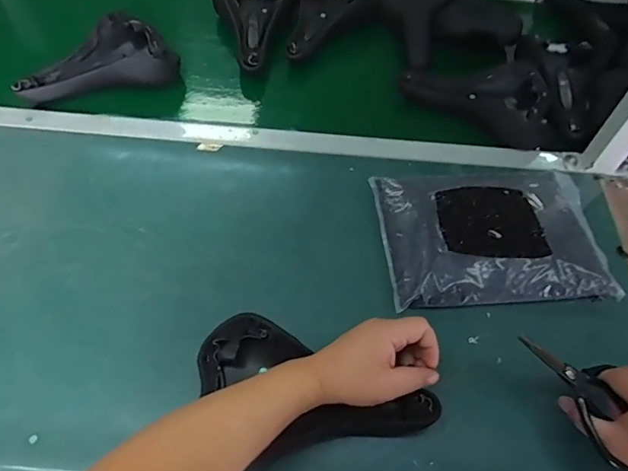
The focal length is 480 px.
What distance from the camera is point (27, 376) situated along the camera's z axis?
547 millimetres

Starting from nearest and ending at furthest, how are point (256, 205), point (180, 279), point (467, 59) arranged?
point (180, 279) → point (256, 205) → point (467, 59)

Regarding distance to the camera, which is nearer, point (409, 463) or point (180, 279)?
point (409, 463)

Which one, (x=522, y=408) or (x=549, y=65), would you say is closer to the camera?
(x=522, y=408)

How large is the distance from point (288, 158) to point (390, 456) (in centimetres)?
45.9

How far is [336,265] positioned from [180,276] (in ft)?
0.669

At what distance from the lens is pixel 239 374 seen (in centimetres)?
53.1

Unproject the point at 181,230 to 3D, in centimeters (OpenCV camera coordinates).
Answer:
(-18.2, -0.6, 66.2)

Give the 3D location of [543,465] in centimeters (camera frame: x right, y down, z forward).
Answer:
(24.5, 24.5, 51.0)

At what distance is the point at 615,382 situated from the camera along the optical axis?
0.479 metres

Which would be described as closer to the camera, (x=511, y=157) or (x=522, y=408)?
(x=522, y=408)

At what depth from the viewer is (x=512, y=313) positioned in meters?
0.609

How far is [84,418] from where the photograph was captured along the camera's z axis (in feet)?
1.739

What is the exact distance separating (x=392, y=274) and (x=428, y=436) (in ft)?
0.663

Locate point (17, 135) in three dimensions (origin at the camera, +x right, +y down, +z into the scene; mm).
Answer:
(-491, -165, 801)

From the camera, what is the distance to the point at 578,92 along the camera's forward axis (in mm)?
833

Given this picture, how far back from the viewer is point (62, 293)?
60.6 cm

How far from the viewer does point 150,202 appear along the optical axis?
69.7 cm

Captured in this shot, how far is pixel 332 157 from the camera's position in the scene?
77.2 cm

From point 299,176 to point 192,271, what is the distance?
226 millimetres

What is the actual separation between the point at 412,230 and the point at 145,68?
529 millimetres

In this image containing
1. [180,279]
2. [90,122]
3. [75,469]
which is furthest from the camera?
[90,122]

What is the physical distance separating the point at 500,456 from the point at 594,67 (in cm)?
72.2
